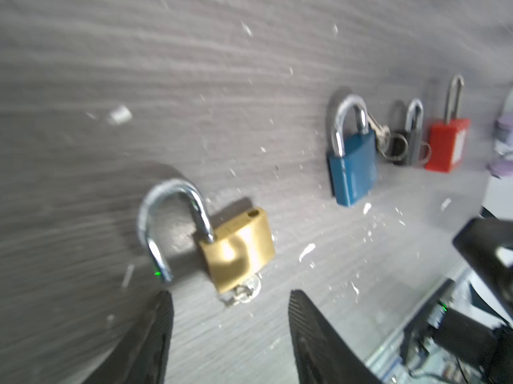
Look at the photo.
If the right half of the photo were blacked out, could you still see the black padlock near [406, 142]? Answer in JSON.
Answer: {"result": "no"}
If paint floods the photo upward from the bottom, does the black padlock near [406, 142] stay clear of it longer than the small silver key near [241, 295]? Answer in JSON.
Answer: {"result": "yes"}
Going left to right through the image, is the black padlock near [406, 142] the first of the black padlock near [406, 142] and the brass padlock near [236, 246] you would count? Answer in JSON.
Answer: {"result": "no"}
Which of the small silver key near [241, 295] or the red padlock near [447, 142] could the wrist camera touch with a longer straight move? Answer in JSON.
Answer: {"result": "the red padlock"}
If the red padlock near [447, 142] were shoved to the left across the picture, would it head toward the middle or the edge? Answer in JSON.
Answer: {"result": "the middle"}
Using the usual image convention with the origin at the top-left corner, which has a greater row index: the small silver key near [241, 295] or the black padlock near [406, 142]? Answer in JSON.
Answer: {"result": "the small silver key"}
